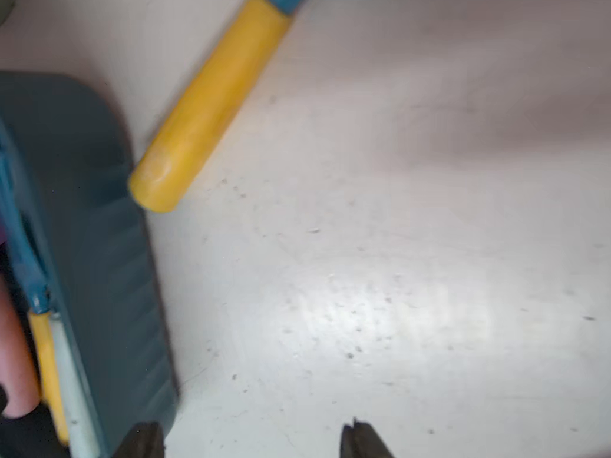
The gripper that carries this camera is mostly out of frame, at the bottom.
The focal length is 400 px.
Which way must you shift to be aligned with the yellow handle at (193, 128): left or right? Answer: left
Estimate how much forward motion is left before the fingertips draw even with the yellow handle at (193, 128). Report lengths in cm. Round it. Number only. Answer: 10
